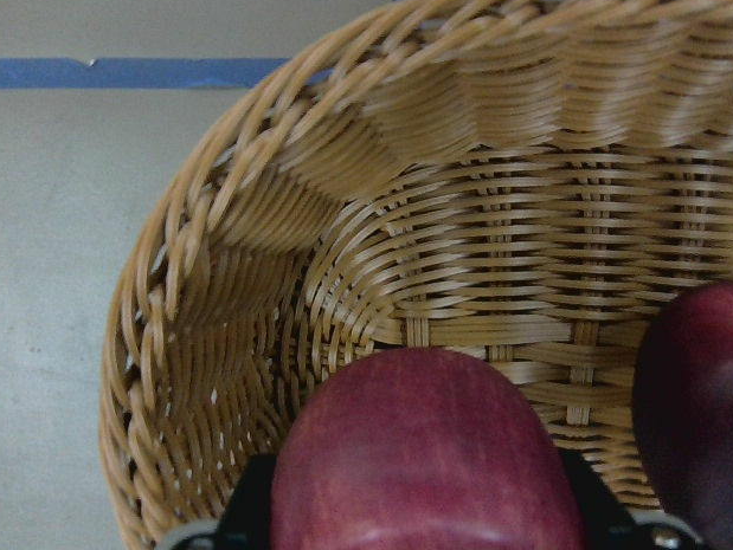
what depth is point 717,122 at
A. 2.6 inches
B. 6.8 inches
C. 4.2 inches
B
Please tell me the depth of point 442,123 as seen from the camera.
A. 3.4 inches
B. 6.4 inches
B
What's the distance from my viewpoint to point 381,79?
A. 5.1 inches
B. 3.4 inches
A
